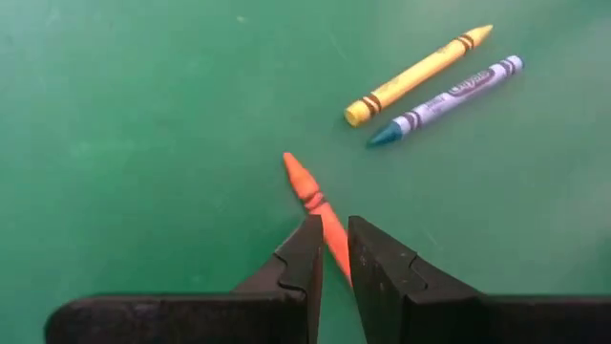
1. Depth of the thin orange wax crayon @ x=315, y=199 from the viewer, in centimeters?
About 12.5 centimeters.
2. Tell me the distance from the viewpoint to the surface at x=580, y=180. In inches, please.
Around 6.2 inches.
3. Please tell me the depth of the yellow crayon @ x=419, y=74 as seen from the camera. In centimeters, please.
Close to 13.7 centimeters.
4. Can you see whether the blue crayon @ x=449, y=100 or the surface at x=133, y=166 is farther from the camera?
I think the blue crayon @ x=449, y=100.
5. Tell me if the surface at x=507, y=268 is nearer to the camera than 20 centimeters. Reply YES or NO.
YES
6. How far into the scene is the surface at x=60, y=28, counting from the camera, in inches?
Roughly 4.6 inches from the viewpoint.
